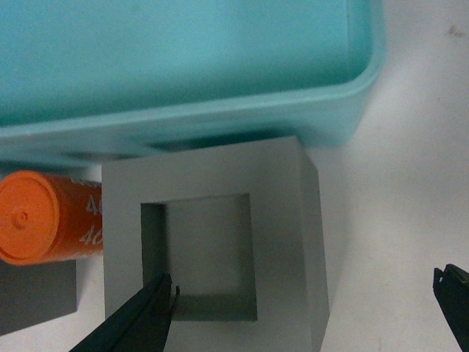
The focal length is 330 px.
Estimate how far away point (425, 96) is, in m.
0.20
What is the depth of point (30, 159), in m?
0.20
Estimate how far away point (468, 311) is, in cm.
8.6
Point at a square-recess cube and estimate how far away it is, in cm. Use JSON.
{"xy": [225, 218], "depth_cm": 15.2}
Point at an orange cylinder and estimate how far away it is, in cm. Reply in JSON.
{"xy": [50, 212], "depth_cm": 15.9}
